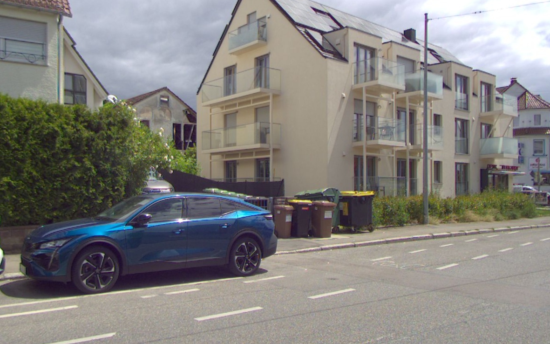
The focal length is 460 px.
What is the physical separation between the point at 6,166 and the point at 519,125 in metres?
58.0

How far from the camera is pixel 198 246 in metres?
7.75

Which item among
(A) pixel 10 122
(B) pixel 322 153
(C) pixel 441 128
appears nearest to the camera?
(A) pixel 10 122

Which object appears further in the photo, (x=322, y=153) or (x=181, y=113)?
(x=181, y=113)

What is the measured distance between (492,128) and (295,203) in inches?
1051

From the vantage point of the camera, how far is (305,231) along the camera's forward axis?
14.3 meters

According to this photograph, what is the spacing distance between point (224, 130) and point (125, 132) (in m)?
16.3

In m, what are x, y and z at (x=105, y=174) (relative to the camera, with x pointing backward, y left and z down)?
(-10.50, 4.03, 0.04)

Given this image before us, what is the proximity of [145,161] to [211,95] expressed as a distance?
17.9 metres

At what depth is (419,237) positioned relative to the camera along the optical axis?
15011 millimetres

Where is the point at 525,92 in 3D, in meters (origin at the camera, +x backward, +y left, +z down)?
(-58.38, -28.91, -8.88)

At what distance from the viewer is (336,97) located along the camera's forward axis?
2305cm

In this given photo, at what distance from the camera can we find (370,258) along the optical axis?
34.1 feet

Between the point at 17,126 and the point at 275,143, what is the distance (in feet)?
53.1

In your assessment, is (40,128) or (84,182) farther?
(84,182)

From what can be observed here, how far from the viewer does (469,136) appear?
32997mm

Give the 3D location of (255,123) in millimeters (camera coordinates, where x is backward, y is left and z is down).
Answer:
(-24083, 1042, -2431)

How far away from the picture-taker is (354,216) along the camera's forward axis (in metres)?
15.8

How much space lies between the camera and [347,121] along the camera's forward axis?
2365cm

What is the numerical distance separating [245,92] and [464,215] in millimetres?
12094

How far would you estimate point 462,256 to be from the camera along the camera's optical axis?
35.8 feet

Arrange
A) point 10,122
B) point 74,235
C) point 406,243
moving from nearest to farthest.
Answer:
point 74,235, point 10,122, point 406,243

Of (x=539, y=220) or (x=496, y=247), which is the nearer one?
(x=496, y=247)
